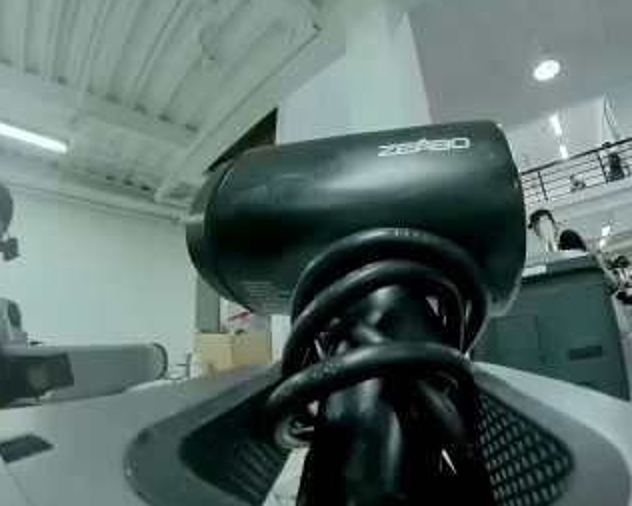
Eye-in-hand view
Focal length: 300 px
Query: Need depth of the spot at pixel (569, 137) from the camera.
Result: 4.50 m.
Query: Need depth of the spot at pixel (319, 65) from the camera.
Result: 1.59 m.
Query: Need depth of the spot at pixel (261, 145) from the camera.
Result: 2.50 m.
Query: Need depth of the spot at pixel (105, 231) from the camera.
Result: 3.28 m.
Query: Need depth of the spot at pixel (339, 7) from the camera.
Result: 1.29 m.
